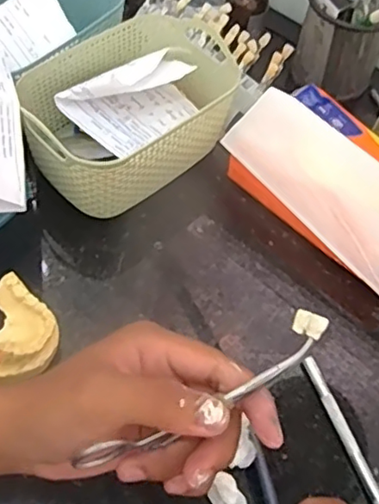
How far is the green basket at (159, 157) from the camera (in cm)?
49.8
